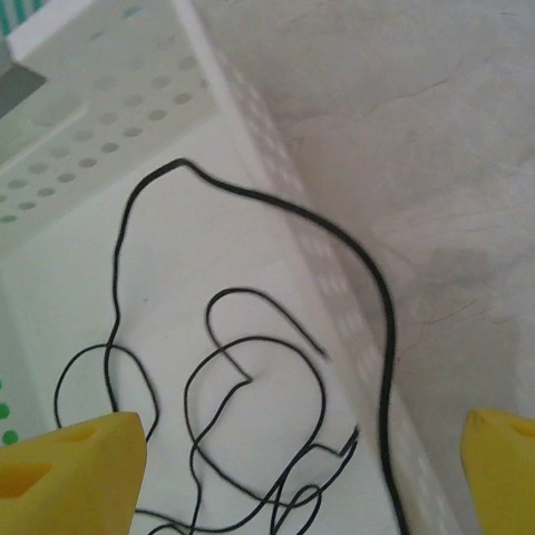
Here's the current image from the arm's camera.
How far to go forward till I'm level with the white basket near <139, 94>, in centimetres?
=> 12.4 cm
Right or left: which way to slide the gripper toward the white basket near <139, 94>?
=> Left
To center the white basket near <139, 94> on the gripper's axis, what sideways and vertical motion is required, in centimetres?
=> 6.6 cm left, then 5.8 cm up
